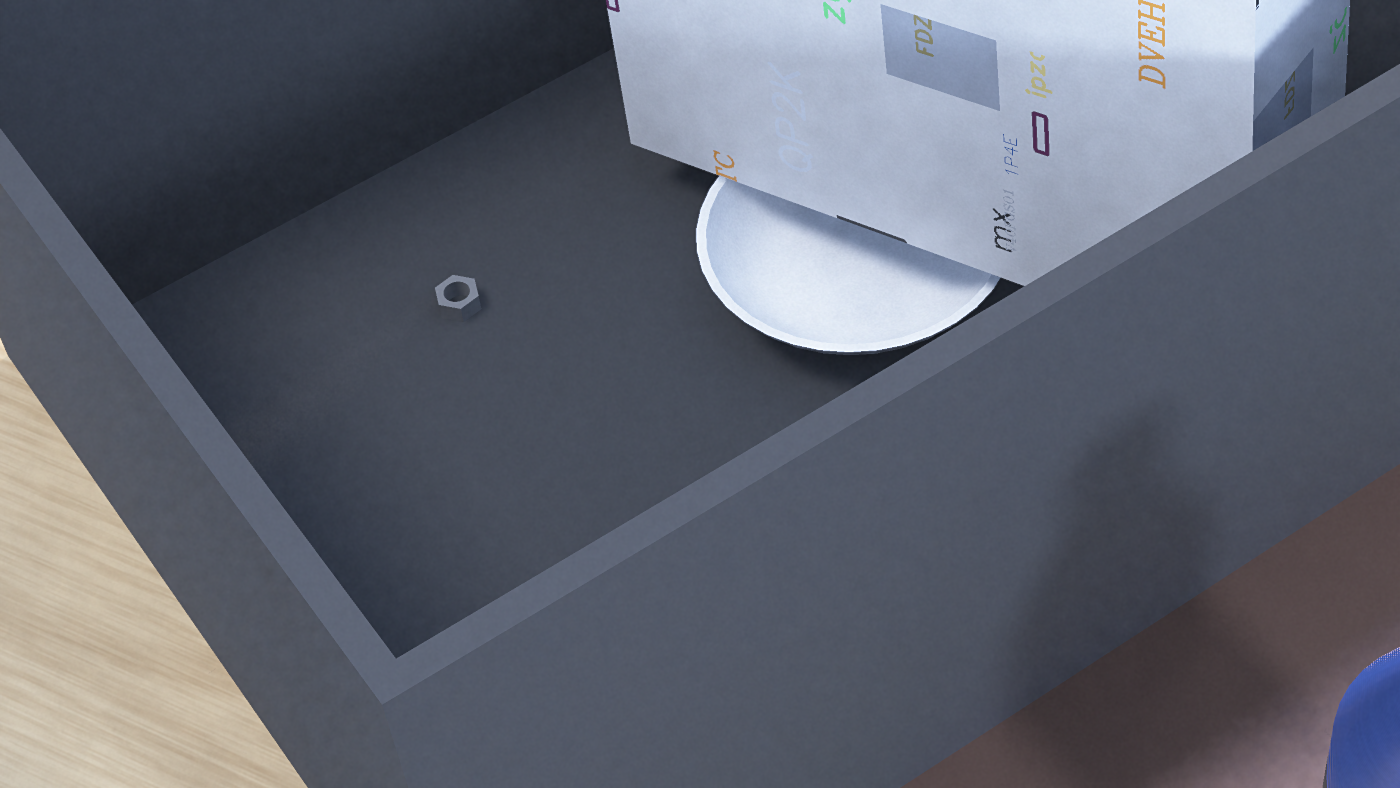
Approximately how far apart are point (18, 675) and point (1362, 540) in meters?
0.393

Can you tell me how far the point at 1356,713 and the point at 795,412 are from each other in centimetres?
26.0

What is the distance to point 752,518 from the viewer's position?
25.53 inches

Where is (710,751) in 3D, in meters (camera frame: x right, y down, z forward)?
(0.003, 0.089, 0.706)

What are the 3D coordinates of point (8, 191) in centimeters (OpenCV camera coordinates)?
(-17.5, -5.1, 71.6)

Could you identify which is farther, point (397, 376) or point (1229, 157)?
point (397, 376)

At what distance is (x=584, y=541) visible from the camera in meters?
0.840

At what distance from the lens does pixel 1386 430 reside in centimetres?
81.5

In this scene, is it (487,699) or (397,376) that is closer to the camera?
(487,699)

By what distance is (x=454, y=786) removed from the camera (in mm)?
648

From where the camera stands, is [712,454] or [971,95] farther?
[712,454]

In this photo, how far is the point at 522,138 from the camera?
0.946 metres

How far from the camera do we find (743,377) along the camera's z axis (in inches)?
34.41

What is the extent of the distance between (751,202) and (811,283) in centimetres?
3.5

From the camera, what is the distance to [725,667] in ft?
2.245

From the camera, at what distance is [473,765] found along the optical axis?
647 mm

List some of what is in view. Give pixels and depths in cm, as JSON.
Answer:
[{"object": "nut", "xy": [454, 290], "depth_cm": 90.2}]

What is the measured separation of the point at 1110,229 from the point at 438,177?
0.244 meters
